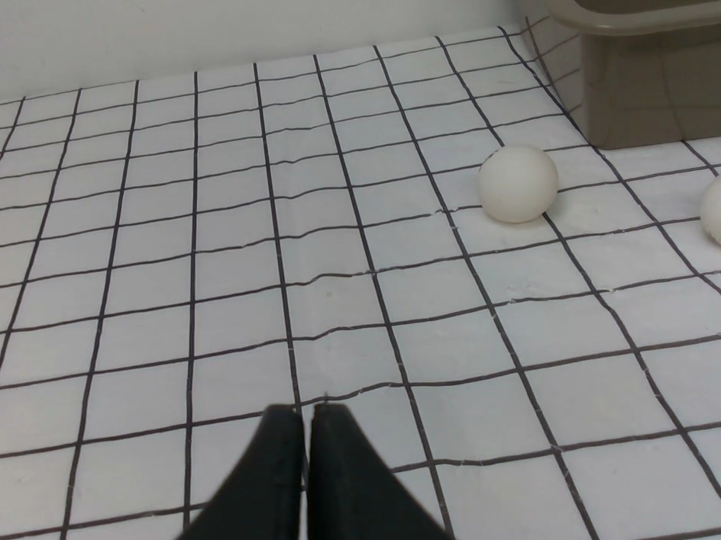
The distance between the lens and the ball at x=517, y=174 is 34.4 centimetres.
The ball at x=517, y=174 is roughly 3.9 centimetres across.
